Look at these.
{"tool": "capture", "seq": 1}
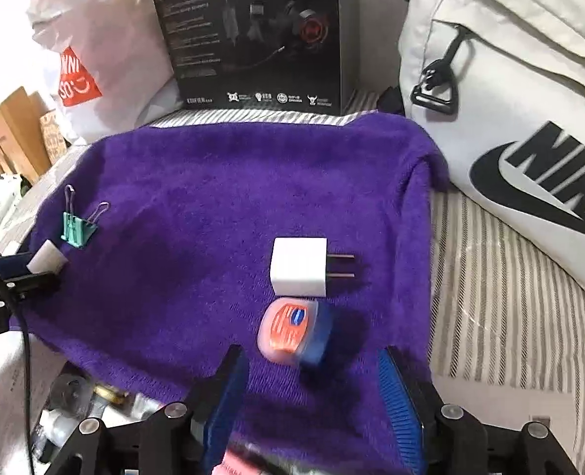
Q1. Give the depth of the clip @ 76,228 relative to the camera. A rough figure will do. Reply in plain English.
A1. The clip @ 76,228 lies at roughly 0.22 meters from the camera.

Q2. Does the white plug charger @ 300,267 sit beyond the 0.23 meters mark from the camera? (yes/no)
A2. No.

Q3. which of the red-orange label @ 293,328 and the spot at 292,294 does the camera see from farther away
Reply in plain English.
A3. Of the red-orange label @ 293,328 and the spot at 292,294, the more remote from the camera is the spot at 292,294.

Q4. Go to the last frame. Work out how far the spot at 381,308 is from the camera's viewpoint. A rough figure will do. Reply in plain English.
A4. Looking through the camera, the spot at 381,308 is about 0.16 meters away.

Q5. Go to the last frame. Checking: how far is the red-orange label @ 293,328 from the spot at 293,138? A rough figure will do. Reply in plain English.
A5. Taking depth into account, the red-orange label @ 293,328 and the spot at 293,138 are 0.16 meters apart.

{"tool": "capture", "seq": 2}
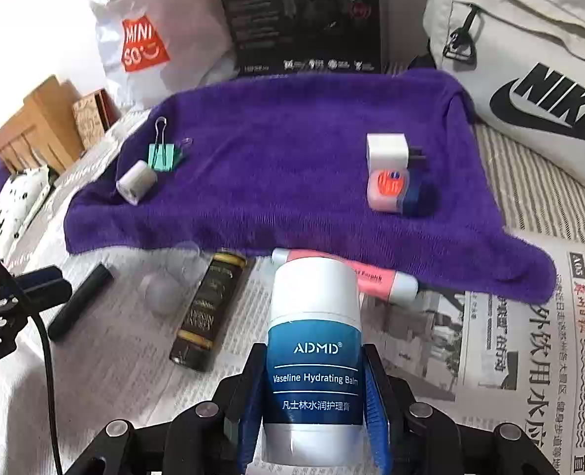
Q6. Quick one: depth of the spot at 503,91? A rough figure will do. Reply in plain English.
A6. The range from the camera to the spot at 503,91 is 0.21 meters.

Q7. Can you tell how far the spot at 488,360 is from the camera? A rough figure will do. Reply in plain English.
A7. The range from the camera to the spot at 488,360 is 0.13 meters.

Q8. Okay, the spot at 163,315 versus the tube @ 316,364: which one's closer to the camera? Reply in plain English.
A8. From the camera's viewpoint, the closer of the spot at 163,315 and the tube @ 316,364 is the tube @ 316,364.

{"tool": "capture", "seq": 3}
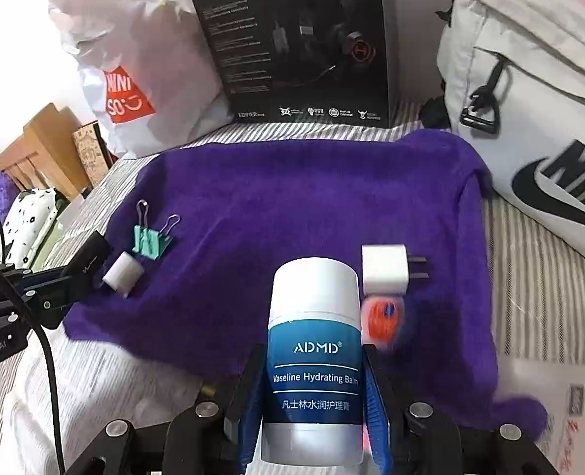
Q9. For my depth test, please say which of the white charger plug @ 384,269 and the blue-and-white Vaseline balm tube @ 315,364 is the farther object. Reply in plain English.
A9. Between the blue-and-white Vaseline balm tube @ 315,364 and the white charger plug @ 384,269, the one that lies farther from the camera is the white charger plug.

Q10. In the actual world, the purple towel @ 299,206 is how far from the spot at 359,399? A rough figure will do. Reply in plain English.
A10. The spot at 359,399 lies at a distance from the purple towel @ 299,206 of about 0.20 meters.

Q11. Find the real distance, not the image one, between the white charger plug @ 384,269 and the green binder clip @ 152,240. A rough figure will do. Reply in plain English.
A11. Taking depth into account, the white charger plug @ 384,269 and the green binder clip @ 152,240 are 0.21 meters apart.

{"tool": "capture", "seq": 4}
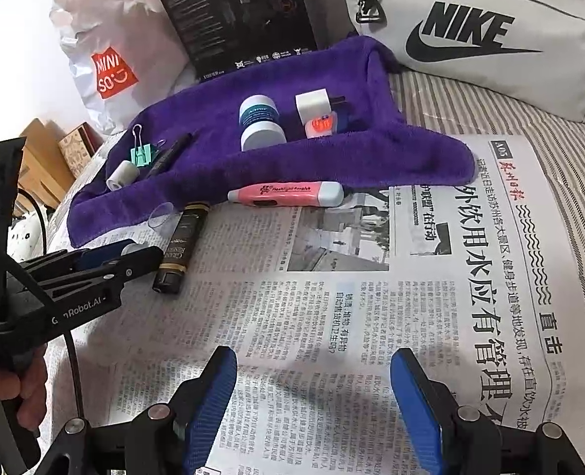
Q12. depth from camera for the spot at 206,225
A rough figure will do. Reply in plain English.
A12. The spot at 206,225 appears at a camera distance of 0.23 meters.

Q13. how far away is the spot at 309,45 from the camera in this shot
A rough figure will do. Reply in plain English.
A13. In this image, the depth of the spot at 309,45 is roughly 0.39 meters.

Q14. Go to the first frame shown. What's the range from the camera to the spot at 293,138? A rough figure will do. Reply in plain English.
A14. The image puts the spot at 293,138 at a depth of 0.23 meters.

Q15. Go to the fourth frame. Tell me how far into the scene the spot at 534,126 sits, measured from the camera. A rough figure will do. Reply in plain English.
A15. The spot at 534,126 sits 0.20 meters from the camera.

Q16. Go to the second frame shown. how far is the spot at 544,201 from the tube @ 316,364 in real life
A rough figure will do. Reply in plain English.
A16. The Euclidean distance from the tube @ 316,364 to the spot at 544,201 measures 0.24 meters.

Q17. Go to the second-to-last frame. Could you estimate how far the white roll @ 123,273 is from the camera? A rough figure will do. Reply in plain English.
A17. The image puts the white roll @ 123,273 at a depth of 0.24 meters.

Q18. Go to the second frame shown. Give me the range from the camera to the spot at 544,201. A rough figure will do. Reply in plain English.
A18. The estimated depth of the spot at 544,201 from the camera is 0.19 meters.

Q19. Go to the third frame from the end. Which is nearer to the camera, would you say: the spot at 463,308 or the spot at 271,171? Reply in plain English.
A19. Of the spot at 463,308 and the spot at 271,171, the camera is closer to the spot at 463,308.

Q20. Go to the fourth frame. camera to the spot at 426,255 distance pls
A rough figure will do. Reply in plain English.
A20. Looking through the camera, the spot at 426,255 is about 0.16 meters away.

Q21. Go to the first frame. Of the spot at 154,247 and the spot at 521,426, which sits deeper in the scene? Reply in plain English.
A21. Checking the spot at 154,247 against the spot at 521,426, the farther from the camera turns out to be the spot at 154,247.

